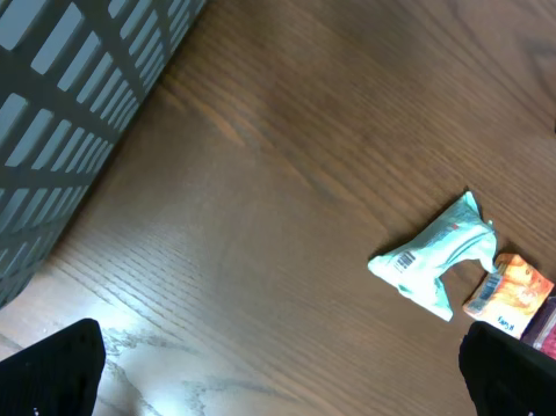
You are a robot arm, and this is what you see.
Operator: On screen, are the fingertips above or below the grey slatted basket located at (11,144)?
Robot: below
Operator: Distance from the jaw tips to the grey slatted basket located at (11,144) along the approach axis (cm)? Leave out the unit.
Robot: 7.2
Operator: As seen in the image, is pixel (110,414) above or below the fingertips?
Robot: below
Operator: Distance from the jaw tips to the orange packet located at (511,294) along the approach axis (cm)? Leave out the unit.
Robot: 21.6
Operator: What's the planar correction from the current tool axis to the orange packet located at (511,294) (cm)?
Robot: right by 22.2, then down by 16.0
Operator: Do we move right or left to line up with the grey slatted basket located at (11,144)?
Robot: left
